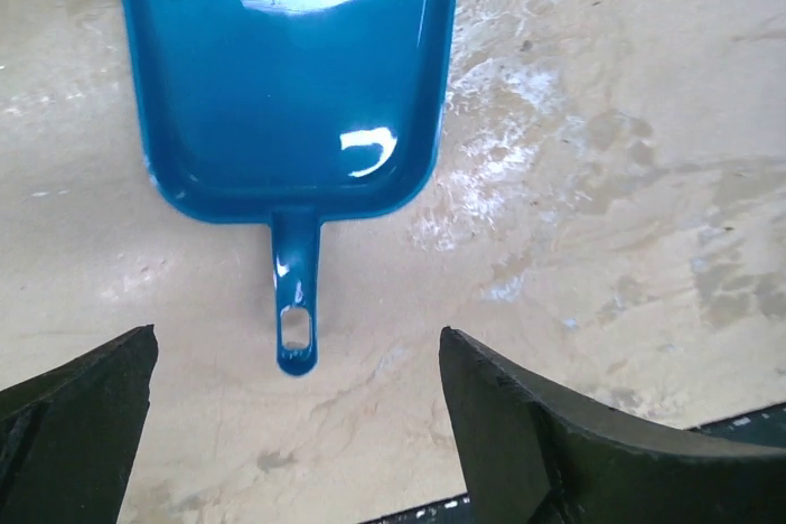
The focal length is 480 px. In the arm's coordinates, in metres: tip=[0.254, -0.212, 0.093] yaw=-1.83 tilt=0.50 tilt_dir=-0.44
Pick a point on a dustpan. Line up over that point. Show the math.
Dustpan: pixel (289, 99)
Spot straight below the gripper: (288, 263)
Error right in the image ≈ 0.002 m
Error up in the image ≈ 0.068 m
Image right, in the arm's axes = (cos(yaw), sin(yaw)) = (cos(-1.83), sin(-1.83)) = (-0.256, -0.967)
Image up, in the arm's axes = (-sin(yaw), cos(yaw)) = (0.967, -0.256)
Move = error right · image right + error up · image up = 0.002 · (-0.256, -0.967) + 0.068 · (0.967, -0.256) = (0.065, -0.019) m
Target = tip + move = (0.254, -0.212) + (0.065, -0.019) = (0.319, -0.231) m
Length of the move = √(0.065² + (-0.019)²) = 0.068 m
Lined up before moving (within 0.02 m)? 0.068 ≥ 0.02, so no
